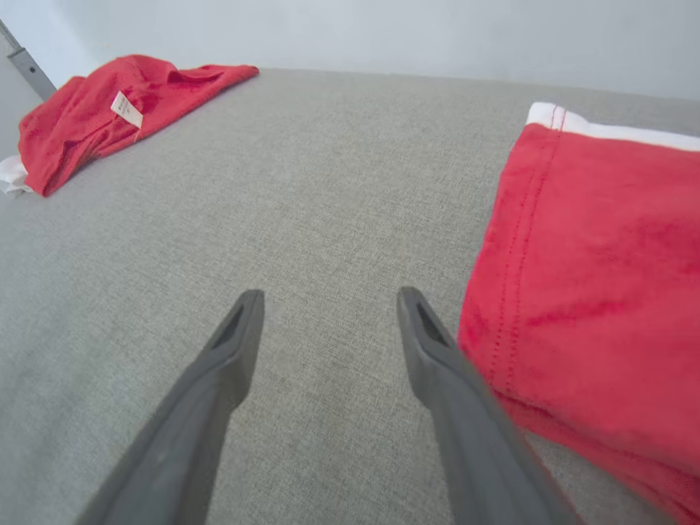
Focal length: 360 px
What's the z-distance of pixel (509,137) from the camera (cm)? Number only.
25.4
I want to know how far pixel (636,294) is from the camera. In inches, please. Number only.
4.8
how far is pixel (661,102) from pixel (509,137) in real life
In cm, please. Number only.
12.7
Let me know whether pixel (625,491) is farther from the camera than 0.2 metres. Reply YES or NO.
NO
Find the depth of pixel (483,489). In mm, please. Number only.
59
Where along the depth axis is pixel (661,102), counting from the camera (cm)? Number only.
26.8
